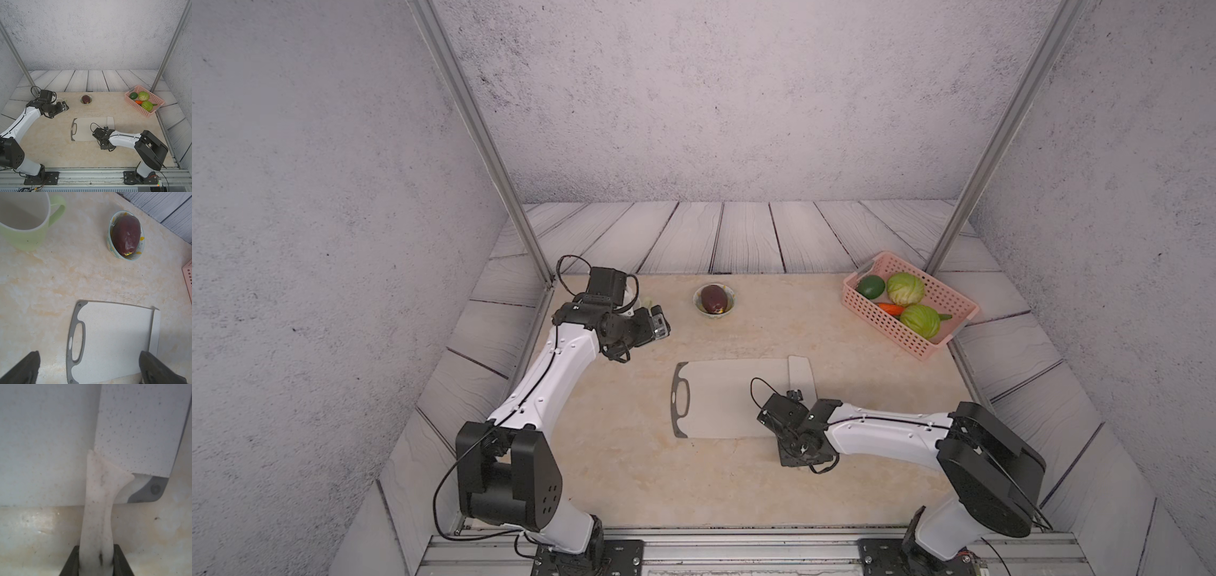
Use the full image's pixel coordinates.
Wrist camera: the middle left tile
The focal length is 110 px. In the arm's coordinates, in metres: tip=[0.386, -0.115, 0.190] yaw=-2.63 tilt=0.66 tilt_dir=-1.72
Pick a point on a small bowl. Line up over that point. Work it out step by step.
Small bowl: at (109, 241)
Where the gripper would land: (53, 317)
Gap right in the image ~ 0.124 m
Gap up in the image ~ 0.171 m
Image right, in the arm's axes = (cos(yaw), sin(yaw)) = (cos(-2.63), sin(-2.63)) = (-0.872, -0.490)
Image up, in the arm's axes = (-sin(yaw), cos(yaw)) = (0.490, -0.872)
Move = gap right * image right + gap up * image up = 0.124 * (-0.872, -0.490) + 0.171 * (0.490, -0.872) = (-0.024, -0.210) m
New position = tip + move = (0.386, -0.115) + (-0.024, -0.210) = (0.362, -0.325) m
Distance to move = sqrt((-0.024)**2 + (-0.210)**2) = 0.211 m
Lined up before the move (within 0.02 m)? 0.211 >= 0.02, so no
